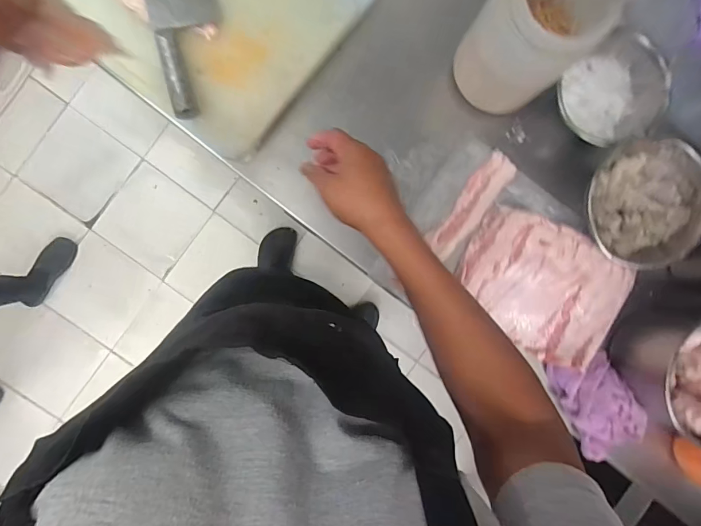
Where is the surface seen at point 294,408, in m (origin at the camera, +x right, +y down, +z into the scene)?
(-0.036, 0.094, 0.257)

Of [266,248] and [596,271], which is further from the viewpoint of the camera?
[266,248]

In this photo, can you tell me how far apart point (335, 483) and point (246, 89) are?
48.7 centimetres

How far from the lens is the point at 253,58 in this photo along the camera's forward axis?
523 mm

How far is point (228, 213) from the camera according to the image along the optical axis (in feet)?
4.46

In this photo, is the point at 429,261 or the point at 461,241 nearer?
the point at 429,261

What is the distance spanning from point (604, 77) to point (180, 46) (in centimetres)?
57.1

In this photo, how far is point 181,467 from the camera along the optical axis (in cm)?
19.6

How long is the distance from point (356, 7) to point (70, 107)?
122.6 cm

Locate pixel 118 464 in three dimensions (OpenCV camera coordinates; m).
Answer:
(-0.112, 0.097, 0.191)

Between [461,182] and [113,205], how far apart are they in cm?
122.7

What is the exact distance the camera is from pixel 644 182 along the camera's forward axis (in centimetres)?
55.1

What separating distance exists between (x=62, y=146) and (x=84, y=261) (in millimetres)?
387

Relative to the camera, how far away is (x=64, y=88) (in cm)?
127.4

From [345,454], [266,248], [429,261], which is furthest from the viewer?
[266,248]

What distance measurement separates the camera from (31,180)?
131.9cm

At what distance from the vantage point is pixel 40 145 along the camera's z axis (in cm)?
132.2

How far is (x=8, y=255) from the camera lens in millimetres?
1300

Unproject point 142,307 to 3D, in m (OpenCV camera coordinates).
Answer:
(-0.709, 0.150, 1.350)

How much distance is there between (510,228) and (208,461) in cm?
48.7

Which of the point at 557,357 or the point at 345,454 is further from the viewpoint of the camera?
the point at 557,357

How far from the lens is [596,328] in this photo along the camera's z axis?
567 millimetres

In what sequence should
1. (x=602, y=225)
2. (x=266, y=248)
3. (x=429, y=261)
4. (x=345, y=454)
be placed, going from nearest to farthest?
(x=345, y=454) < (x=429, y=261) < (x=602, y=225) < (x=266, y=248)
